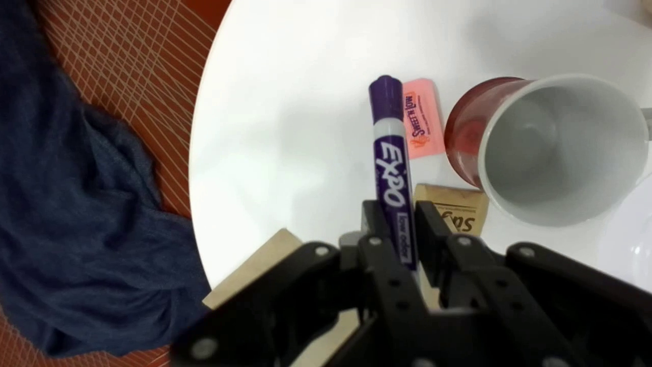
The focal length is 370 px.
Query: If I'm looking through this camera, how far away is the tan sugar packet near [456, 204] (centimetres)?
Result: 31.6 centimetres
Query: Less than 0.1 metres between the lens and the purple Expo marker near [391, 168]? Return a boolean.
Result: false
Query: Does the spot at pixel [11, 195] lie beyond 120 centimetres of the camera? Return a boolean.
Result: false
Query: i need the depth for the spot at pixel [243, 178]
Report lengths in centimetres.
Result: 32.3 centimetres
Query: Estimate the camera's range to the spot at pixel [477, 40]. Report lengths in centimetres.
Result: 28.4 centimetres
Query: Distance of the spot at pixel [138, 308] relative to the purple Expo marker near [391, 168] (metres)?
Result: 0.601 metres
